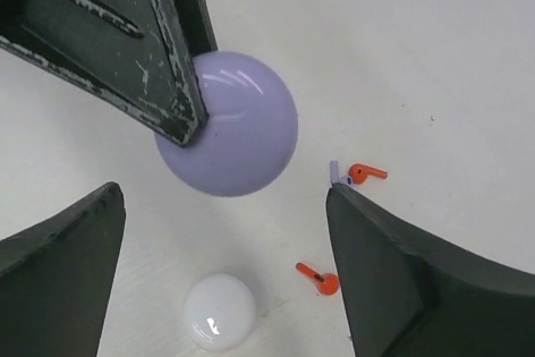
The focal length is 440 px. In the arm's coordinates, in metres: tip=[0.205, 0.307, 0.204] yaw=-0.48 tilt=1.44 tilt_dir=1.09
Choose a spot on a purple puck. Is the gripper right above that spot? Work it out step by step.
Purple puck: at (245, 145)
Spot straight below the gripper: (226, 192)
Gap right in the image ≈ 0.007 m
Gap up in the image ≈ 0.009 m
Image right, in the arm's axes = (cos(yaw), sin(yaw)) = (cos(-0.48), sin(-0.48)) = (0.887, -0.462)
Image up, in the arm's axes = (-sin(yaw), cos(yaw)) = (0.462, 0.887)
Move = gap right × image right + gap up × image up = 0.007 × (0.887, -0.462) + 0.009 × (0.462, 0.887) = (0.010, 0.005) m
Goal = tip + move = (0.205, 0.307) + (0.010, 0.005) = (0.215, 0.312) m
Distance to move = √(0.010² + 0.005²) = 0.011 m
Lined up (within 0.02 m)? 0.011 < 0.02, so yes
